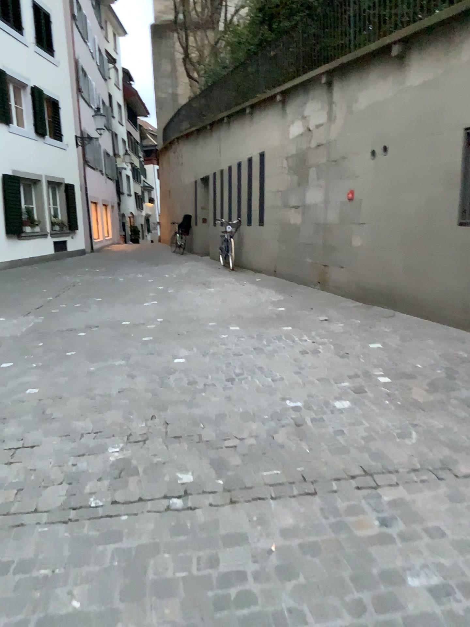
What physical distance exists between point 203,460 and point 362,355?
2.17 m

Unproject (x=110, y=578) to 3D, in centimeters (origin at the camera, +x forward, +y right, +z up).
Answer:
(183, -44, -96)

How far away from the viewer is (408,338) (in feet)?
16.1

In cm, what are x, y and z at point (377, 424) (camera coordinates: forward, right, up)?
(300, 83, -68)

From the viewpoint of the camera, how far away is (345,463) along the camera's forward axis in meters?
2.57

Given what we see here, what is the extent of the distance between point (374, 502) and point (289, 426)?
0.90 metres

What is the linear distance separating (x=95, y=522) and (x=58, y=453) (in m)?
0.79

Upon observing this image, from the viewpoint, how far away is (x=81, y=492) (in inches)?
95.9

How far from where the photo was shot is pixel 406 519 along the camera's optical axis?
2.07 meters

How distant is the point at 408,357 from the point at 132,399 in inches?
89.1

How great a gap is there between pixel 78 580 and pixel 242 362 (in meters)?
2.68

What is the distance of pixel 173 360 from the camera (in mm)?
4559

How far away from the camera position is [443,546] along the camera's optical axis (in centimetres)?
189

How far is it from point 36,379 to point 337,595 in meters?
3.20

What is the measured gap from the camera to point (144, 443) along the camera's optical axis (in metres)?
2.93

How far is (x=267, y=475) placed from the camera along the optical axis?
2.50 metres

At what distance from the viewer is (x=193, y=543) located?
78.7 inches

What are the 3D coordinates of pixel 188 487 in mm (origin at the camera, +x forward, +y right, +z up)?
(2422, -213, -845)
